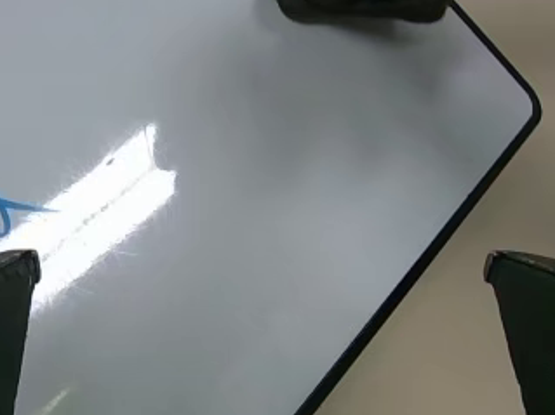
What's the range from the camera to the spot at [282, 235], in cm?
22.9 centimetres.
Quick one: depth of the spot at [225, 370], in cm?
20.2 centimetres.
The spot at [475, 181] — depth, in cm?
28.3 centimetres.
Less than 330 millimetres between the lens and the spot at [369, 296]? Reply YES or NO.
YES.
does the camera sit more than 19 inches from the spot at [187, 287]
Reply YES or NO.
NO.
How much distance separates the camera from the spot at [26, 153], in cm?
19.5 centimetres.
